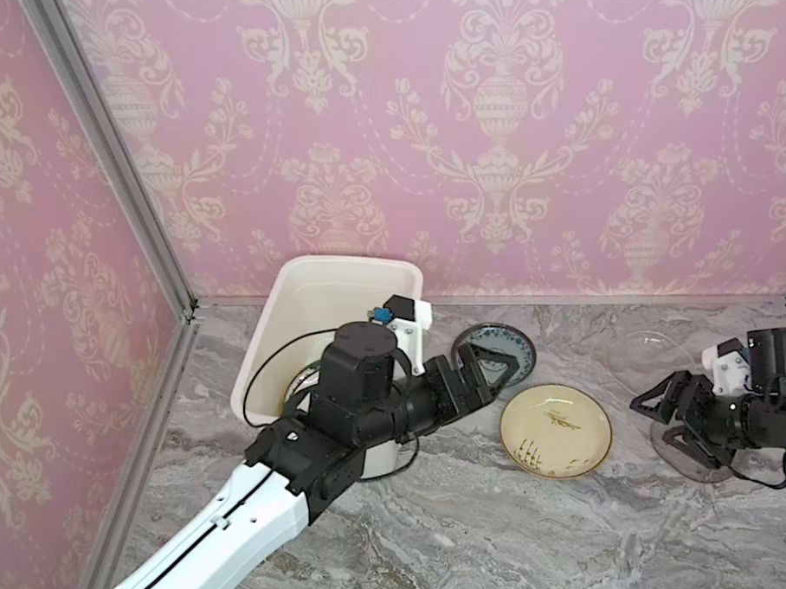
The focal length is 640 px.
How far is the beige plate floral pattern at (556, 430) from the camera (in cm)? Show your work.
Real span ~ 16.1 cm
Opposite edges: (556, 382), (556, 477)
Span in pixels = 477 - 382 = 95 px
Distance from the camera = focal length * real span / span in pixels = 640 * 16.1 / 95 = 108.5 cm
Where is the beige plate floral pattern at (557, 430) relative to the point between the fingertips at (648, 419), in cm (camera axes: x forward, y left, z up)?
21.5, 8.6, -3.7
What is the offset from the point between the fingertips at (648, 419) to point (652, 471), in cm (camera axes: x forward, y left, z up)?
17.2, -5.6, -9.7
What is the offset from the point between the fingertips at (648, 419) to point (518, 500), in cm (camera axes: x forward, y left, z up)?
14.4, 15.6, -13.5
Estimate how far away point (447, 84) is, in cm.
94.2
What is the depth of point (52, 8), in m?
0.836
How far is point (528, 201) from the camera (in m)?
1.105
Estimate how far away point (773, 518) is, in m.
0.955
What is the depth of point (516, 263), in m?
1.205
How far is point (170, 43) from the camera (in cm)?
89.8
